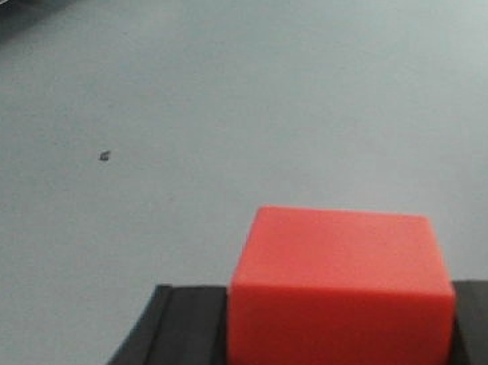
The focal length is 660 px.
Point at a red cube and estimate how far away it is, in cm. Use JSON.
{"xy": [342, 296], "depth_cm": 10.3}
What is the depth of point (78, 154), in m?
1.559
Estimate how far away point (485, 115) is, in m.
1.739
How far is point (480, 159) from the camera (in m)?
1.613
